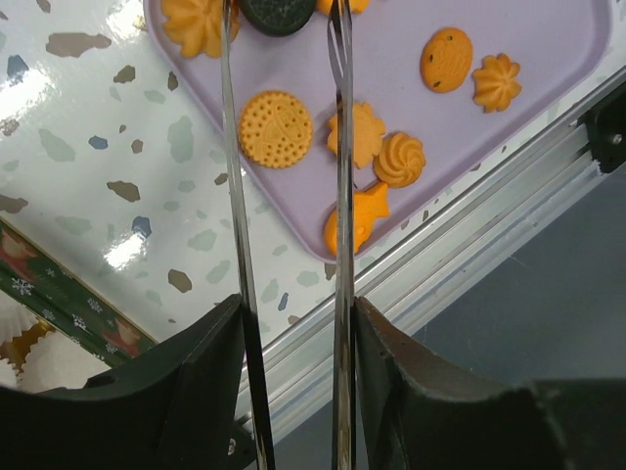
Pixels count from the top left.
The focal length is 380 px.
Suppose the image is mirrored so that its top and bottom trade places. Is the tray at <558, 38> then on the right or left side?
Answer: Right
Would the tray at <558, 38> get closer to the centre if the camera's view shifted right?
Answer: Yes
